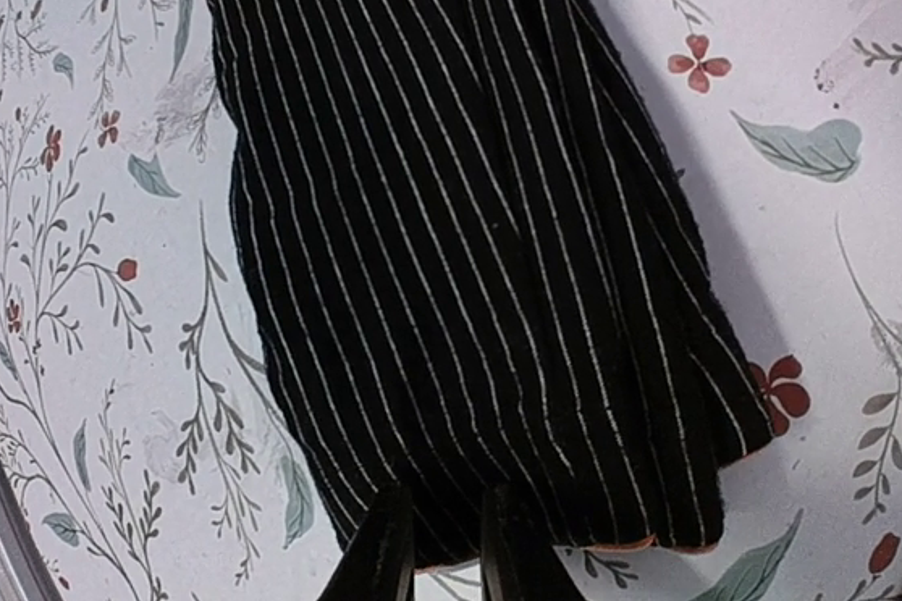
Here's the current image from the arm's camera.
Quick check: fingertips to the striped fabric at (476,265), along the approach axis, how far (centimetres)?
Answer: 3.4 centimetres.
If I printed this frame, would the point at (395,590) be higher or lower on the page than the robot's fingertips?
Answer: Lower.
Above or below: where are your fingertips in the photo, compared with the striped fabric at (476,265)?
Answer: Below.
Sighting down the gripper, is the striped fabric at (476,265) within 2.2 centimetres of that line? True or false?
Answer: False.
